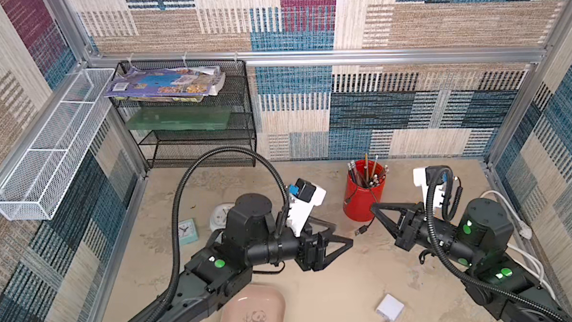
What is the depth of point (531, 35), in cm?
94.1
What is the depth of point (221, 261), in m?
0.554
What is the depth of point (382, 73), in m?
1.028
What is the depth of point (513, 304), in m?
0.521
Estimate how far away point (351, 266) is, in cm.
98.9
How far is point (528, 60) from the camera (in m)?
0.967
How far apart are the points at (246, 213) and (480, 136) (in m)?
0.962
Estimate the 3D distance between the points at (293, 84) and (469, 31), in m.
0.474
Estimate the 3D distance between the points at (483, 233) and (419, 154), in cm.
76.7
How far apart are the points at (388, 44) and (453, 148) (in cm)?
47.0
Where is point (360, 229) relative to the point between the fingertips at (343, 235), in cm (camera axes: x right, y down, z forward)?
3.5, -1.1, 2.5
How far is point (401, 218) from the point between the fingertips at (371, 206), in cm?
6.4
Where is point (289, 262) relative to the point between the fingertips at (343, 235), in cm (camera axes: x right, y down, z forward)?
-10.0, 4.4, -4.0
